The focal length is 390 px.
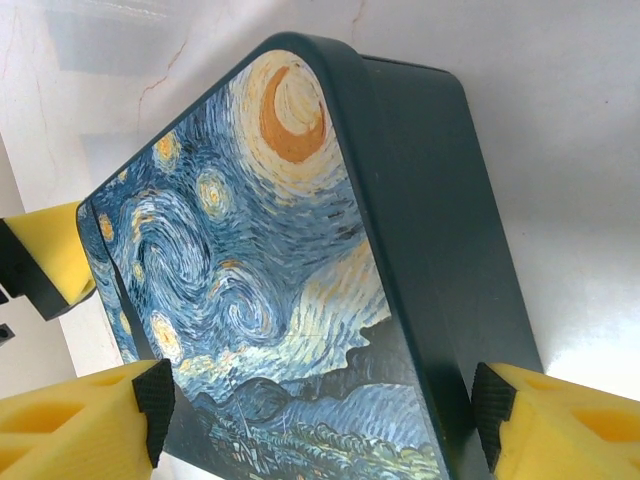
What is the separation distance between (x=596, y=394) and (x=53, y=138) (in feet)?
1.59

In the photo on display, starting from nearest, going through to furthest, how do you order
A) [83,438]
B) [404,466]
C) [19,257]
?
[83,438]
[404,466]
[19,257]

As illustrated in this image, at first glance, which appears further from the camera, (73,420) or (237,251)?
(237,251)

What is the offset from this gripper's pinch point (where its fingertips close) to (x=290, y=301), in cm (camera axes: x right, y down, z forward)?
(-0.8, -1.9, 0.1)

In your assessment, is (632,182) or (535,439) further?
(632,182)

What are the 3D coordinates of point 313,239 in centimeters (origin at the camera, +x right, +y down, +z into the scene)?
(-0.1, 0.0, 8.5)

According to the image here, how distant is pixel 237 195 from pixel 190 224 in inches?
1.02

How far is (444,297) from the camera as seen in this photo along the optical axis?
9.1 cm

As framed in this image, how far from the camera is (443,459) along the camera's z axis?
0.253ft

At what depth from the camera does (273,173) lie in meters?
0.09

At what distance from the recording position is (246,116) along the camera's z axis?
3.52 inches

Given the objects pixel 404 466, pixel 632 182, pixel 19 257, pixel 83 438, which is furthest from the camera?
pixel 19 257

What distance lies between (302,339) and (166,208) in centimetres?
6.2

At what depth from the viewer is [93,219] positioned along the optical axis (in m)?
0.17

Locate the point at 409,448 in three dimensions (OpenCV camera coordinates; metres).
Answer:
(0.019, 0.044, 0.082)

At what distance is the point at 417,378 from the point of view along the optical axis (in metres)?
0.08

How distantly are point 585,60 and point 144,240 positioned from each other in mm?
149

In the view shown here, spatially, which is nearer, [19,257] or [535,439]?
[535,439]

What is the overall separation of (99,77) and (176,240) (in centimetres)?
25.2

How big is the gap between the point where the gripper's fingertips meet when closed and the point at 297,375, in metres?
0.009

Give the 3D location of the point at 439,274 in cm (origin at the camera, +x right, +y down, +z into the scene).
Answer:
(2.8, 0.8, 9.2)

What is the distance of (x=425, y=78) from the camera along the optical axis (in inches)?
4.21

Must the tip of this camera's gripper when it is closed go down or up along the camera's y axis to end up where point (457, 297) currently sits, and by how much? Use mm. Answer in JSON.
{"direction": "up", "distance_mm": 20}

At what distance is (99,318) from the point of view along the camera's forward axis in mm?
453

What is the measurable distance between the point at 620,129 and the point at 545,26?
0.04 meters

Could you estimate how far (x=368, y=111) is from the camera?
0.08 metres

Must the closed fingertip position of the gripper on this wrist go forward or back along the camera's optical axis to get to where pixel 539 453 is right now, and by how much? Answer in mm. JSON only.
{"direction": "back", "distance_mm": 27}
